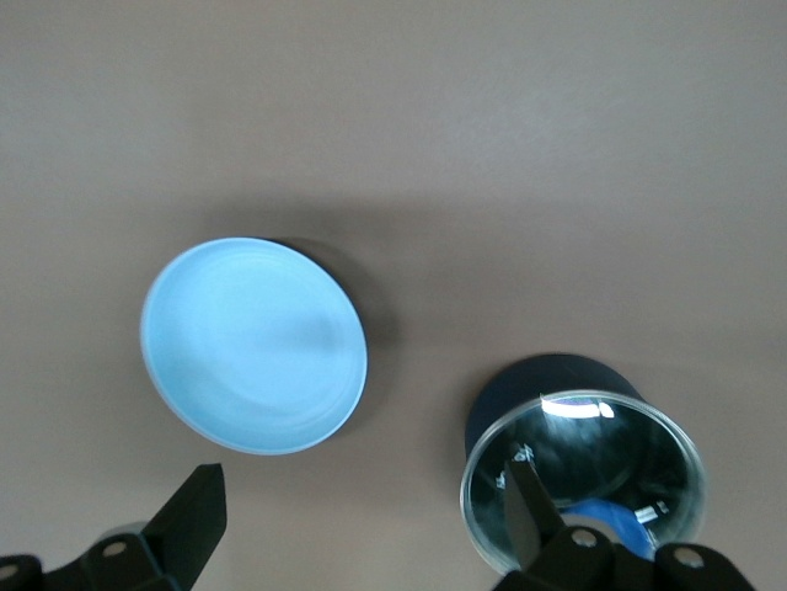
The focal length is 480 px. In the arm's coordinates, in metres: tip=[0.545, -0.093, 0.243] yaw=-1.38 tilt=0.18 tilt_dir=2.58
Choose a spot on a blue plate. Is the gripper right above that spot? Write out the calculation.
Blue plate: pixel (252, 333)
Going straight down, the gripper lands at: (417, 296)
Offset right in the picture ≈ -0.146 m
Offset up in the picture ≈ -0.035 m
Picture right, in the arm's axes = (cos(yaw), sin(yaw)) = (cos(-1.38), sin(-1.38)) = (0.190, -0.982)
Picture up, in the arm's axes = (-sin(yaw), cos(yaw)) = (0.982, 0.190)
Move = offset right × picture right + offset up × picture up = -0.146 × (0.190, -0.982) + (-0.035) × (0.982, 0.190) = (-0.062, 0.137) m
Goal = tip + move = (0.545, -0.093) + (-0.062, 0.137) = (0.483, 0.044) m
Distance to move = √((-0.062)² + 0.137²) = 0.150 m
Lined up (within 0.02 m)? 0.150 ≥ 0.02, so no
